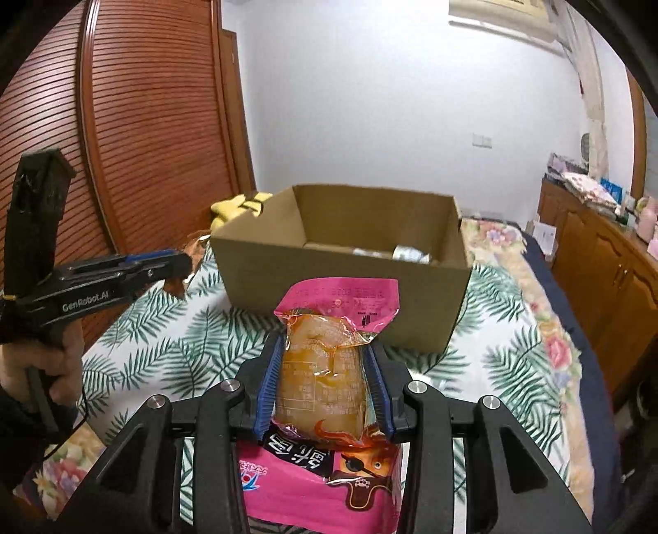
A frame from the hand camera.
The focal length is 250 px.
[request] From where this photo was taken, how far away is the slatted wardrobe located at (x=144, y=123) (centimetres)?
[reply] 62.0 cm
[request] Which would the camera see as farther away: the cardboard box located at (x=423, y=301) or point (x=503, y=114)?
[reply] point (x=503, y=114)
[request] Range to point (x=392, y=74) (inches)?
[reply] 54.4 in
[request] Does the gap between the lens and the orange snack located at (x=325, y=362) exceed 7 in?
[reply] no
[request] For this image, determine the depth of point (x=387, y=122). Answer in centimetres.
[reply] 161.9 cm
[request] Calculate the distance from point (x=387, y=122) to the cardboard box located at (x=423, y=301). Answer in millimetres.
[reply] 1851 mm
